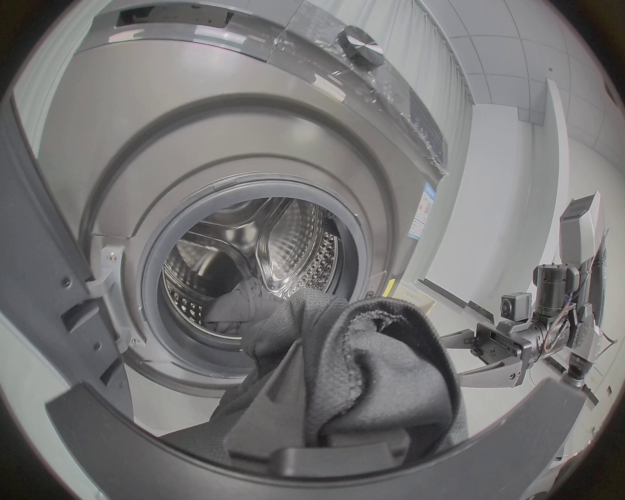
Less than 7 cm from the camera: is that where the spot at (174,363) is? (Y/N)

N.

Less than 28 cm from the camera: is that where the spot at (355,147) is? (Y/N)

Y.

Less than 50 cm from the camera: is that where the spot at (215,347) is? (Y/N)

Y.

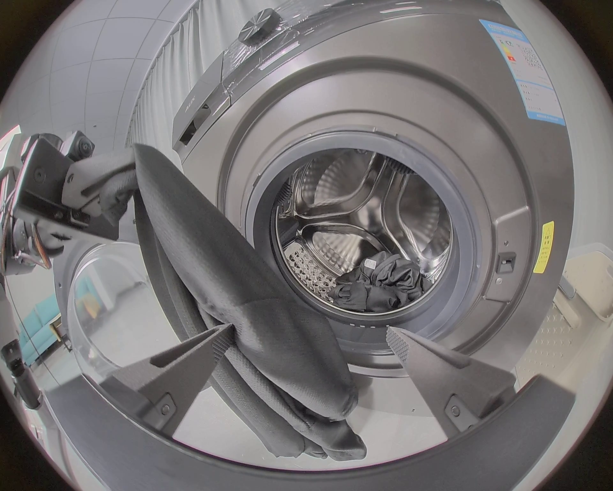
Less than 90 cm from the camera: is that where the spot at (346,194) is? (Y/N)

Y.

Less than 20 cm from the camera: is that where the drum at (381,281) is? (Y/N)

N.

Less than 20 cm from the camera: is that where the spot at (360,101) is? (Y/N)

Y.

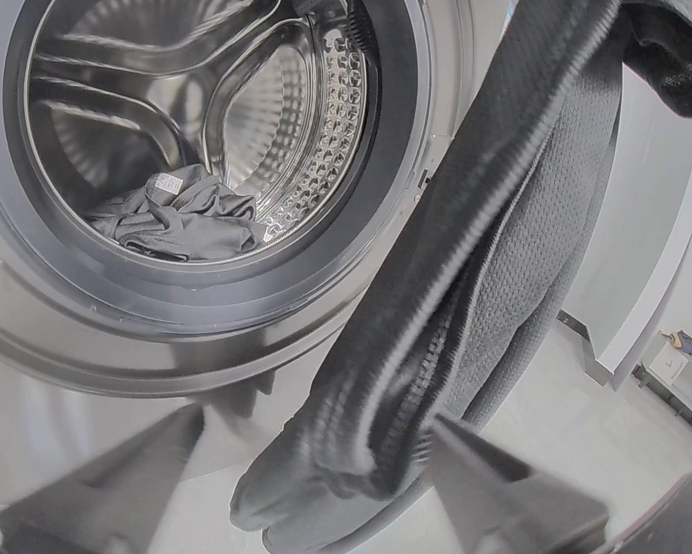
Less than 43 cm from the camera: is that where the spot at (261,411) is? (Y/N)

Y.

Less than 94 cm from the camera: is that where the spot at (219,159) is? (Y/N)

Y.

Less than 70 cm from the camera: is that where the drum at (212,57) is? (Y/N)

Y.

